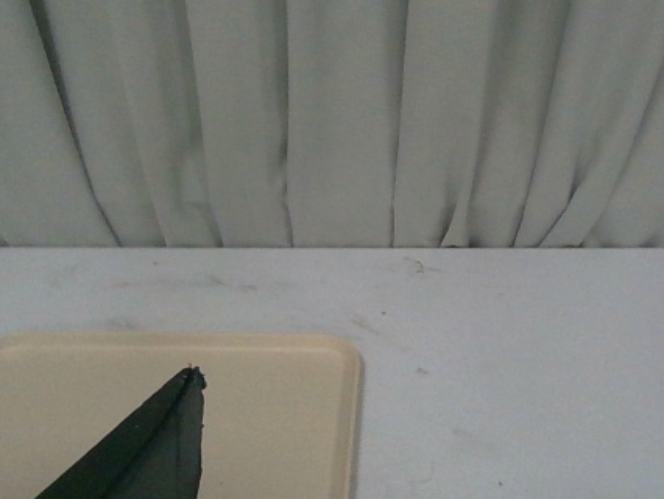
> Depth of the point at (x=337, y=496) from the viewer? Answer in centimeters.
38.3
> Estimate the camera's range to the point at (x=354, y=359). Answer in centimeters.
48.7
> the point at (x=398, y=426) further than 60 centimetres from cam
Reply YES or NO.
NO
